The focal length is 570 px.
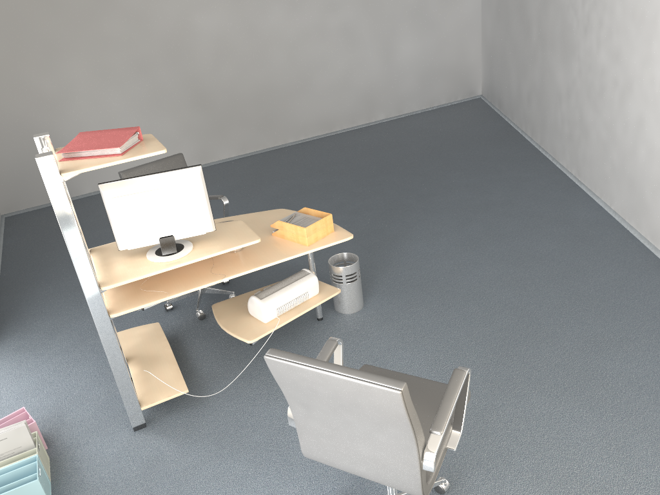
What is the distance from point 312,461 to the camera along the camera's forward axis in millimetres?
2791

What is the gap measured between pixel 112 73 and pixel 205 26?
1239mm

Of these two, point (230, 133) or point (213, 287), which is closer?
point (213, 287)

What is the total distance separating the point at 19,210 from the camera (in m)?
6.68

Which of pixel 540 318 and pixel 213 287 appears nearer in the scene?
pixel 540 318

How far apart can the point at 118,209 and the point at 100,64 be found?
4.38 metres

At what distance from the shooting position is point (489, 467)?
263 centimetres

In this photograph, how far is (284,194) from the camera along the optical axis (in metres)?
6.17

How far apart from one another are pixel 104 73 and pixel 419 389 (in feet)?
18.9

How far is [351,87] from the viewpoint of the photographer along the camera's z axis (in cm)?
803

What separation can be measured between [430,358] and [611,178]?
2.57m

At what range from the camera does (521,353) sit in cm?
333

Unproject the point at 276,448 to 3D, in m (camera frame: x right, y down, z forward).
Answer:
(-0.27, 1.02, 2.90)

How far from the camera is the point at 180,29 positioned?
6774mm

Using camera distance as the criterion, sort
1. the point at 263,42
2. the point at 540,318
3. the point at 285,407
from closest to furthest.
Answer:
1. the point at 285,407
2. the point at 540,318
3. the point at 263,42

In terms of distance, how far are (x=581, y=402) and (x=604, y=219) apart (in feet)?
7.56

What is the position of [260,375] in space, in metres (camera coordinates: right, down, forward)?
(-0.42, 0.77, 3.44)

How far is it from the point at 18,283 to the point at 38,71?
2645 mm

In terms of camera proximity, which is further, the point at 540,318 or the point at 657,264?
the point at 657,264

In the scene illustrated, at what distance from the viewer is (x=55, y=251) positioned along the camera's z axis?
5.53 metres

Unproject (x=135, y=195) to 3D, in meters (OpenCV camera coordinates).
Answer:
(-0.98, -0.26, 2.89)

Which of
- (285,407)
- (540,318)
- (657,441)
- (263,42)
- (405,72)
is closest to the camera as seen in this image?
(657,441)

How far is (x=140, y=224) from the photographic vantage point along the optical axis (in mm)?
2955
